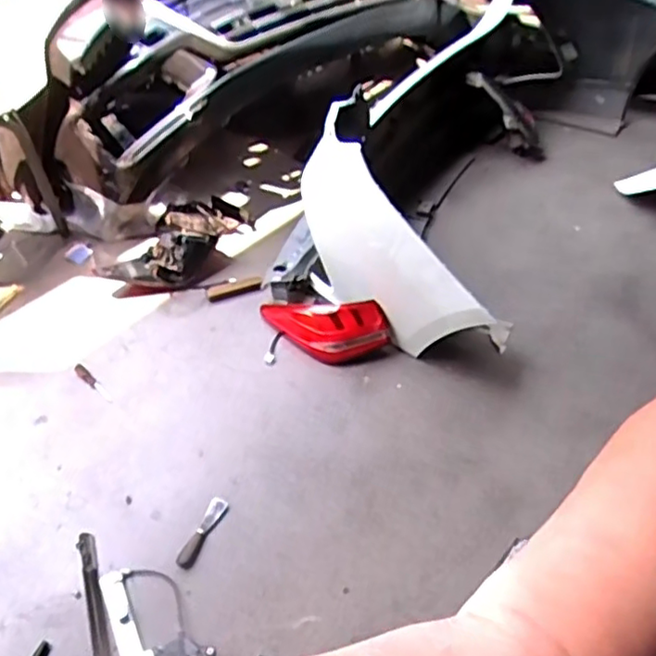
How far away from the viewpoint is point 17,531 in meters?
1.369

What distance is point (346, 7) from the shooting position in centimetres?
194.5

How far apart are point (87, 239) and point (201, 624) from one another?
1.214 metres

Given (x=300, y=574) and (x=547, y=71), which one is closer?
(x=300, y=574)

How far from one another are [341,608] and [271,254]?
1.052 m

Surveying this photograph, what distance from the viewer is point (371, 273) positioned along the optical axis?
1.666m

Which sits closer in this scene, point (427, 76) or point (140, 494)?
point (140, 494)

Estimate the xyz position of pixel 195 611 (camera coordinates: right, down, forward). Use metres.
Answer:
(-0.267, 0.574, 1.277)

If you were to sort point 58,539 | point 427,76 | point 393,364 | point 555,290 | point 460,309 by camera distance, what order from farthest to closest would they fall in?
1. point 427,76
2. point 555,290
3. point 393,364
4. point 460,309
5. point 58,539

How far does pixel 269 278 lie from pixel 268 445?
1.619 ft

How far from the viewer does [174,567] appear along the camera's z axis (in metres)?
1.333

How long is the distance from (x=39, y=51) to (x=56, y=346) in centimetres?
81.7

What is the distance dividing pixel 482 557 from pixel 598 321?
34.62 inches

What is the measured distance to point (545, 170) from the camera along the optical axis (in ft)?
7.802

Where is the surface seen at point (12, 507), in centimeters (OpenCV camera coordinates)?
(-70.1, 39.8, 140.4)

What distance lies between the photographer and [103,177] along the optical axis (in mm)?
1894

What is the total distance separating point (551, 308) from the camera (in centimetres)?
192.1

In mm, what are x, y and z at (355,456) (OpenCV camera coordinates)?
(67, 316, 1557)

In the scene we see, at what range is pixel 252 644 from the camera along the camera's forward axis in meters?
1.286

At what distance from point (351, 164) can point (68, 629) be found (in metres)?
1.149

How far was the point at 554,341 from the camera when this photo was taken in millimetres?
1830

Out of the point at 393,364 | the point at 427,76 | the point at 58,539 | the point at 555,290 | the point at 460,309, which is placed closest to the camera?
the point at 58,539

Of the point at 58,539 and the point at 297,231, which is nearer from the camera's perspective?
the point at 58,539
